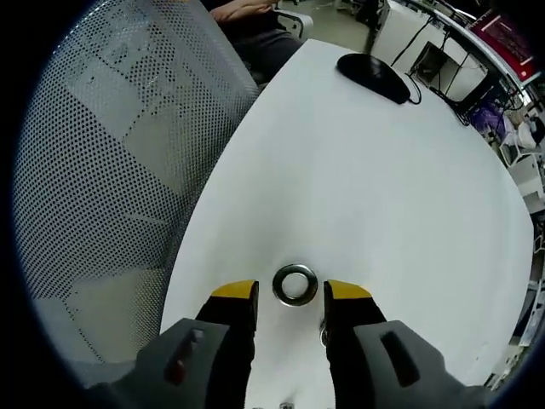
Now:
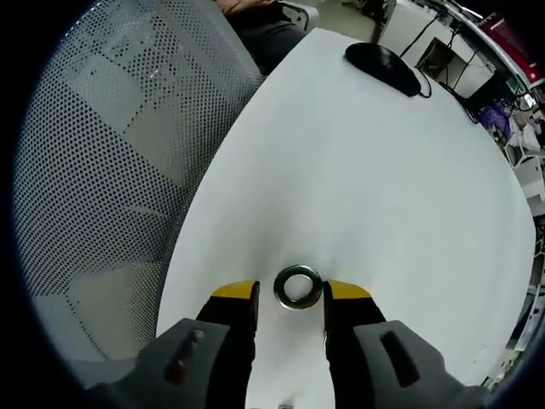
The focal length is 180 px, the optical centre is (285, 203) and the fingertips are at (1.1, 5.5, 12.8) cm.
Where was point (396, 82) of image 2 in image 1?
[386, 90]
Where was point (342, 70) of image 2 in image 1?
[335, 81]
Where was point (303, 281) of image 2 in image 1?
[300, 279]
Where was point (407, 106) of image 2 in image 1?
[398, 114]
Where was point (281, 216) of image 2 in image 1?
[279, 220]
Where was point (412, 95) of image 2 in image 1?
[402, 102]
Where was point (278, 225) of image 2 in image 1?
[276, 229]
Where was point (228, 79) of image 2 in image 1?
[225, 90]
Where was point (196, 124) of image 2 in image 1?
[194, 133]
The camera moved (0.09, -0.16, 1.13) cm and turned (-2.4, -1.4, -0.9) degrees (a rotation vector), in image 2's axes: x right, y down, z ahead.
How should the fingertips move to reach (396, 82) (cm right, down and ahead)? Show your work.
In image 1: (386, 90)
Lens distortion: too large to triangulate
Depth by eye ≈ 15.8 cm
Right of the camera ≈ 14.2 cm
Down from the camera ≈ -15.4 cm
Offset = (right, down, depth) - fingertips = (14.2, -15.4, 15.8) - (1.1, 5.5, 12.8) = (13.1, -20.9, 3.0) cm
Between the fingers? no
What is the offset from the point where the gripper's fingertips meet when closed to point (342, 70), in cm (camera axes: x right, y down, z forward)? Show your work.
In image 1: (335, 81)
Lens distortion: too large to triangulate
Depth by eye ≈ 17.1 cm
Right of the camera ≈ 7.2 cm
Down from the camera ≈ -16.5 cm
Offset = (right, down, depth) - fingertips = (7.2, -16.5, 17.1) - (1.1, 5.5, 12.8) = (6.1, -22.0, 4.3) cm
Between the fingers? no
